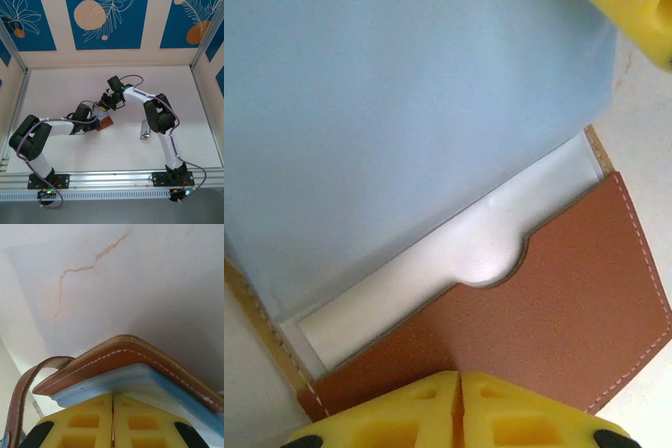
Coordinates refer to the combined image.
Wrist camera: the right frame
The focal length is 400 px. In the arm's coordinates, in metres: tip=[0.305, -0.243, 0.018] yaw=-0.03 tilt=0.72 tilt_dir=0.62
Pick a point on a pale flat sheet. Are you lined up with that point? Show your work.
Pale flat sheet: pixel (420, 295)
Going straight down, the gripper lands at: (447, 386)
Gap right in the image ≈ -0.007 m
Gap up in the image ≈ 0.023 m
Image right, in the arm's axes = (cos(yaw), sin(yaw)) = (cos(-0.03), sin(-0.03)) = (1.000, -0.030)
Image up, in the arm's axes = (-sin(yaw), cos(yaw)) = (0.030, 1.000)
Move = gap right * image right + gap up * image up = -0.007 * (1.000, -0.030) + 0.023 * (0.030, 1.000) = (-0.006, 0.023) m
New position = tip + move = (0.305, -0.243) + (-0.006, 0.023) = (0.299, -0.220) m
Distance to move = sqrt((-0.006)^2 + 0.023^2) = 0.024 m
Lined up (within 0.02 m)? 0.024 >= 0.02, so no
